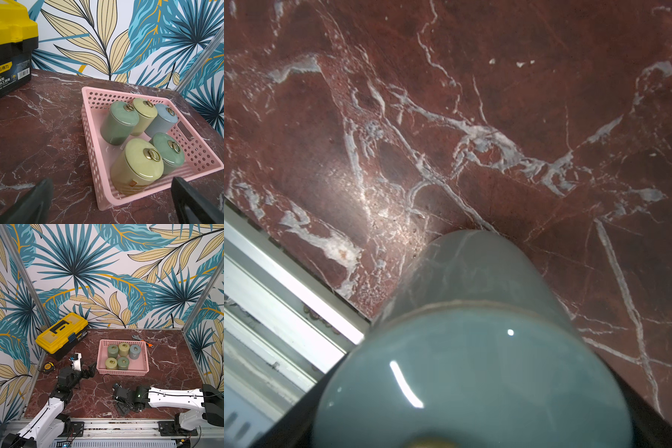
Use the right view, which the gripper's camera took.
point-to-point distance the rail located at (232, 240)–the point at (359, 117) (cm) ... 11.2
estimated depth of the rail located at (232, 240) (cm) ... 17.3
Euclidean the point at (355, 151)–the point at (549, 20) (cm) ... 12.8
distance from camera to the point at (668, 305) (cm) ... 14.6
